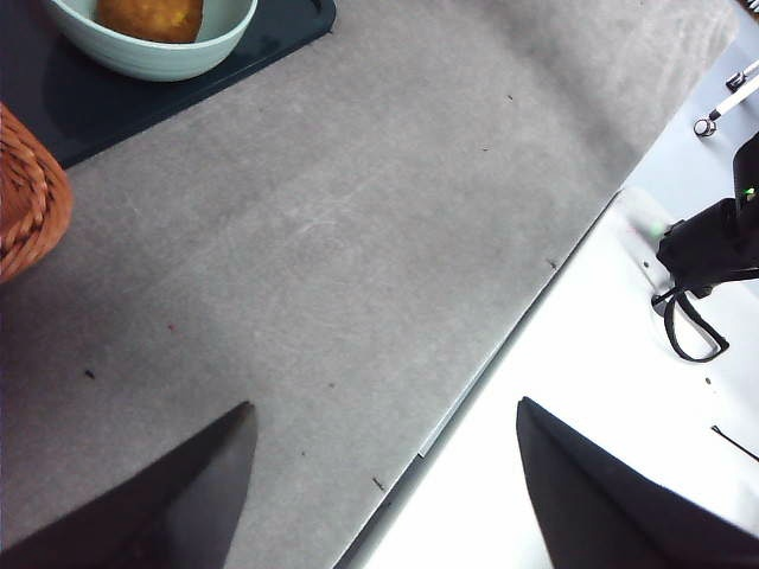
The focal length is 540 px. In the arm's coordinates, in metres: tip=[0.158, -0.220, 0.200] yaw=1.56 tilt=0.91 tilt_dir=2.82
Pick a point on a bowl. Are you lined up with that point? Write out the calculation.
Bowl: at (146, 59)
Where the gripper would land, going straight down: (260, 504)
Error right in the picture ≈ -0.093 m
Error up in the picture ≈ 0.210 m
Picture right, in the arm's axes = (cos(yaw), sin(yaw)) = (cos(1.56), sin(1.56)) = (0.011, 1.000)
Picture up, in the arm's axes = (-sin(yaw), cos(yaw)) = (-1.000, 0.011)
Move = error right × picture right + error up × picture up = -0.093 × (0.011, 1.000) + 0.210 × (-1.000, 0.011) = (-0.211, -0.091) m
New position = tip + move = (0.158, -0.220) + (-0.211, -0.091) = (-0.053, -0.311) m
Distance to move = √((-0.211)² + (-0.091)²) = 0.230 m
Lined up (within 0.02 m)? 0.230 ≥ 0.02, so no
